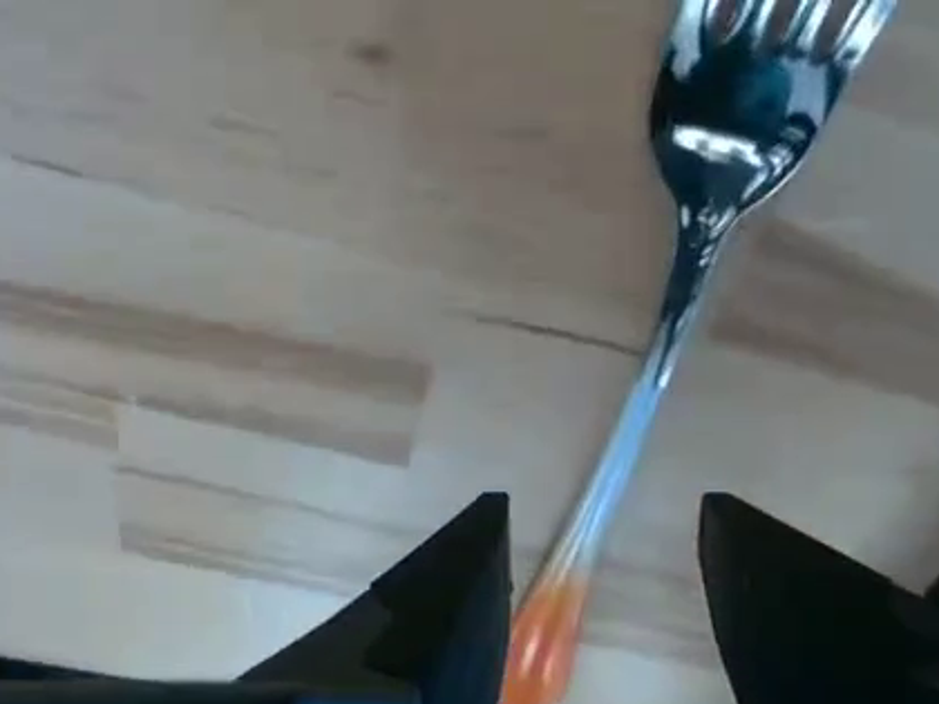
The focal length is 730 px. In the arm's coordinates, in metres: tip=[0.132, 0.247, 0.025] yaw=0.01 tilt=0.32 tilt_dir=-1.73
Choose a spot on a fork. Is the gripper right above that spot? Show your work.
Fork: at (665, 360)
Going straight down, the gripper lands at: (609, 390)
Offset right in the picture: about 0.010 m
Offset up in the picture: about 0.007 m
Picture right, in the arm's axes = (cos(yaw), sin(yaw)) = (cos(0.01), sin(0.01)) = (1.000, 0.010)
Picture up, in the arm's axes = (-sin(yaw), cos(yaw)) = (-0.010, 1.000)
Move = offset right * picture right + offset up * picture up = 0.010 * (1.000, 0.010) + 0.007 * (-0.010, 1.000) = (0.010, 0.007) m
Target = tip + move = (0.132, 0.247) + (0.010, 0.007) = (0.142, 0.254) m
Distance to move = sqrt(0.010^2 + 0.007^2) = 0.012 m
Lined up (within 0.02 m)? 0.012 < 0.02, so yes
